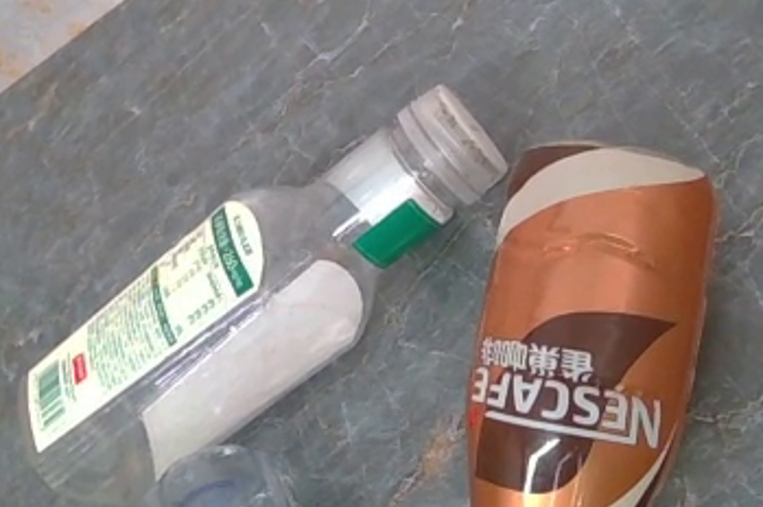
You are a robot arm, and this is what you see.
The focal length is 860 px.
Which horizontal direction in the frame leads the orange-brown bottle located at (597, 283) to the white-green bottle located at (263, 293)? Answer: left
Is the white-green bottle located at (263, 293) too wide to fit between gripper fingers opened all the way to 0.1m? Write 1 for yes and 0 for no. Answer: 0
